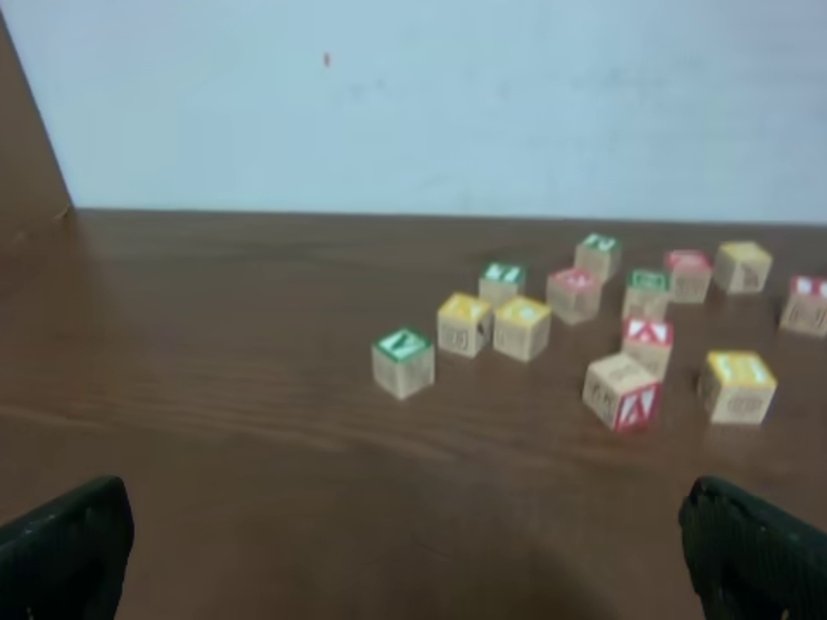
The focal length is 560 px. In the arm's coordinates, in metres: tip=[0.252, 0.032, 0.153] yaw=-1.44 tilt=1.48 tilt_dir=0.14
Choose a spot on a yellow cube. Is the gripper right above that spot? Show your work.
Yellow cube: at (464, 319)
Going straight down, the gripper lands: below the picture
Gap right in the picture ~ 0.038 m
Gap up in the picture ~ 0.262 m
Picture right, in the arm's axes = (cos(yaw), sin(yaw)) = (cos(-1.44), sin(-1.44)) = (0.130, -0.991)
Picture up, in the arm's axes = (-sin(yaw), cos(yaw)) = (0.991, 0.130)
Move = gap right * picture right + gap up * picture up = 0.038 * (0.130, -0.991) + 0.262 * (0.991, 0.130) = (0.265, -0.004) m
Target = tip + move = (0.252, 0.032) + (0.265, -0.004) = (0.517, 0.028) m
Length of the move = sqrt(0.265**2 + (-0.004)**2) = 0.265 m
Lined up (within 0.02 m)? 0.265 >= 0.02, so no
